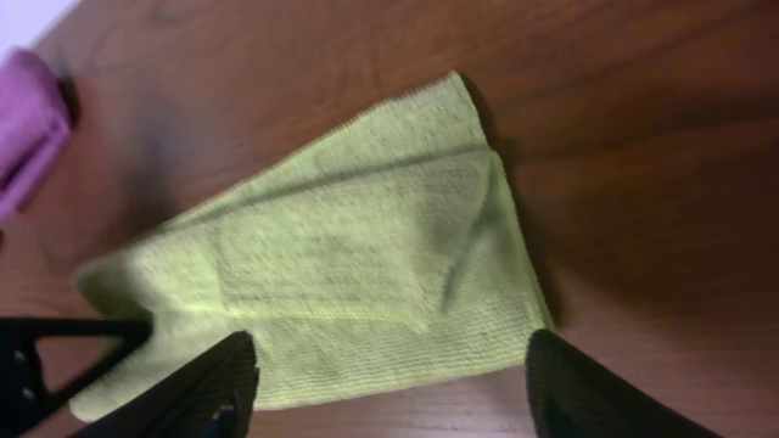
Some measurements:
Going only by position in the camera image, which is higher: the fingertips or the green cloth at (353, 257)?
The green cloth at (353, 257) is higher in the camera image.

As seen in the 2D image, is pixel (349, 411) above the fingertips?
No.

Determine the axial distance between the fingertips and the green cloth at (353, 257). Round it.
About 8cm, forward only.

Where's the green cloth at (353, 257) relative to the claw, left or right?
I'm going with left.

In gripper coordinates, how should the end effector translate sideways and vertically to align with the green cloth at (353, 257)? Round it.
It's 2cm to the left and 2cm down in the gripper's frame.

